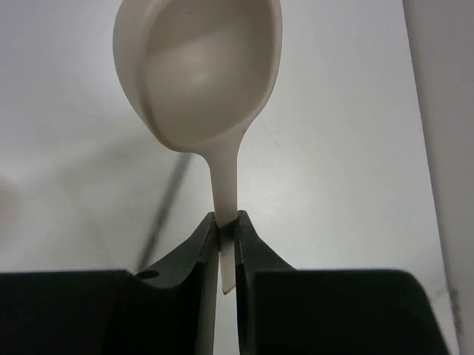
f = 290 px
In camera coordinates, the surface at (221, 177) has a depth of 11.8 centimetres.
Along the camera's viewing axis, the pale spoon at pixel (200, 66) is 10.4 centimetres out.
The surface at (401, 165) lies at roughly 34.1 centimetres from the camera.
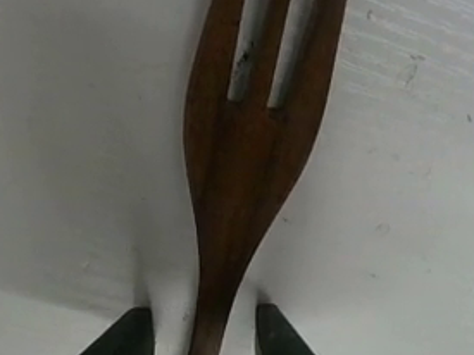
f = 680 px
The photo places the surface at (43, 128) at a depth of 12.3 centimetres.
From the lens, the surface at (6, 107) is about 12.1 centimetres away.
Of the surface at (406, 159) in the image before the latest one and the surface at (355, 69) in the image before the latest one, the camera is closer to the surface at (355, 69) in the image before the latest one.
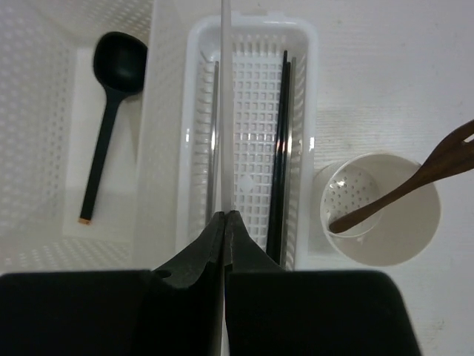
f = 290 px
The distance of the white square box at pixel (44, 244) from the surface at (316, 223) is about 24.5 centimetres.
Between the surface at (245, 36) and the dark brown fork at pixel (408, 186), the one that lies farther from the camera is the surface at (245, 36).
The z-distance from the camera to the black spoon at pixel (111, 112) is 24.2 centimetres.
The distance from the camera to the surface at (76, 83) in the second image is 11.8 centimetres.
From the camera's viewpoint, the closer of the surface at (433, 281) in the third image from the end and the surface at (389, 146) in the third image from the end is the surface at (389, 146) in the third image from the end.
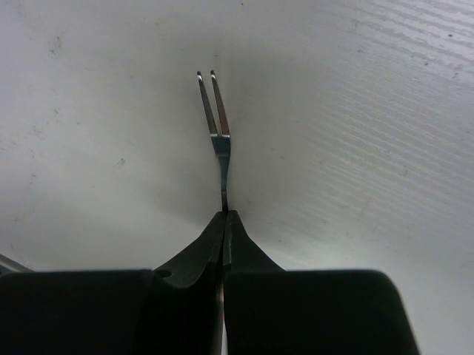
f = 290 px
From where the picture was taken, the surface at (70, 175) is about 16.9 centimetres away.
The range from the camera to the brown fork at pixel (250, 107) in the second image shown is 11.6 centimetres.
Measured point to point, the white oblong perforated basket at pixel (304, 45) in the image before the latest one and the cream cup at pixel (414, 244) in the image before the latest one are 17.3 centimetres apart.
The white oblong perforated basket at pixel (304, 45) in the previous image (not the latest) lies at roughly 24.1 centimetres from the camera.
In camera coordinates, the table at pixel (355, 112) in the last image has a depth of 11.9 centimetres.
